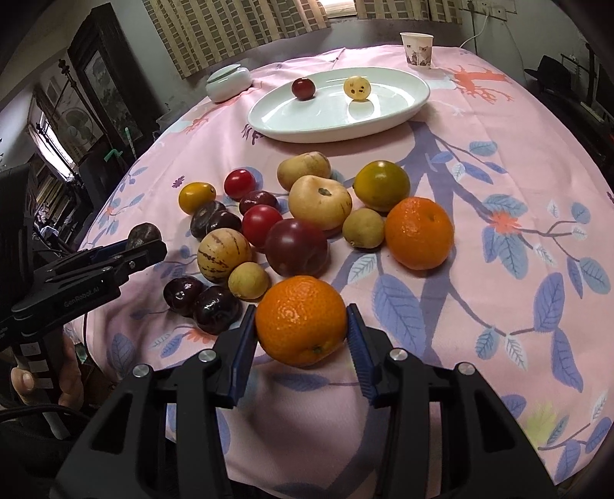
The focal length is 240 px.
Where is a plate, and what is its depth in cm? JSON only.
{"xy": [329, 116], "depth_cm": 27.6}
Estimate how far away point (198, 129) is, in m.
0.44
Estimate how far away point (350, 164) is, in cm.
21.6
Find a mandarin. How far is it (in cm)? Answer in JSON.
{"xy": [301, 319], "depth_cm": 9.6}
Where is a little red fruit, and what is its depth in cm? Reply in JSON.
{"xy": [303, 89], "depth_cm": 31.4}
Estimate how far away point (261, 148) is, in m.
0.28
